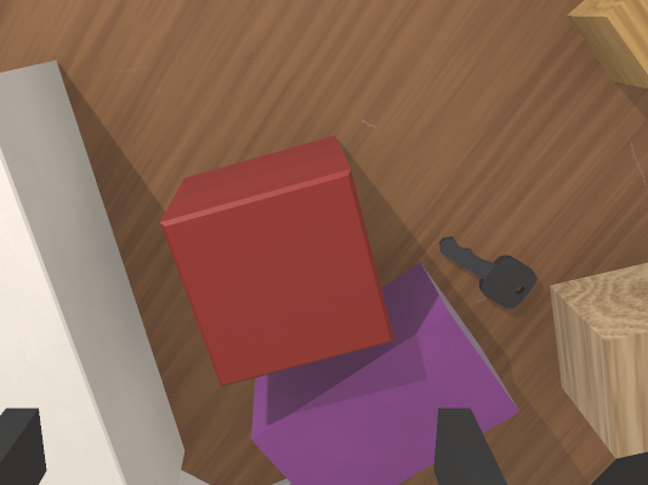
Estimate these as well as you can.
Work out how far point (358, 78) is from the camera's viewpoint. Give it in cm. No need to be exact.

Around 25 cm.

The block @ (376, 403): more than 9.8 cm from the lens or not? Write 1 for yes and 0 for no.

1

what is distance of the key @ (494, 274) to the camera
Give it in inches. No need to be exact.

Around 11 in.

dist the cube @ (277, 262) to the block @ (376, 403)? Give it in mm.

Around 69 mm.

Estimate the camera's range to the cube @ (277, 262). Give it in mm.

Around 208 mm.

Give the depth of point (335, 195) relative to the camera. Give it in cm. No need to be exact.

Around 20 cm.

